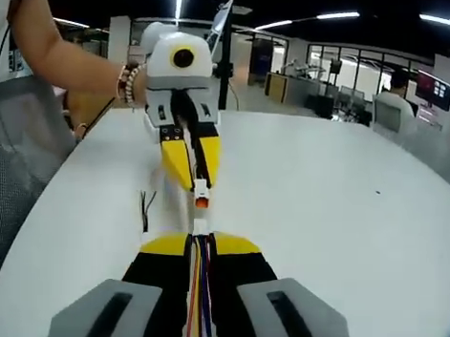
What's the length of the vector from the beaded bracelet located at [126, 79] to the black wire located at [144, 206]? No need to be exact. 18 cm
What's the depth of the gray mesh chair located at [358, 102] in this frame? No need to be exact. 398 cm
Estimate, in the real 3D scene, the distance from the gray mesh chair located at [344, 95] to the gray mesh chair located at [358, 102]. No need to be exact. 49 cm
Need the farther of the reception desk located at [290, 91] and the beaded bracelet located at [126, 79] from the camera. The reception desk
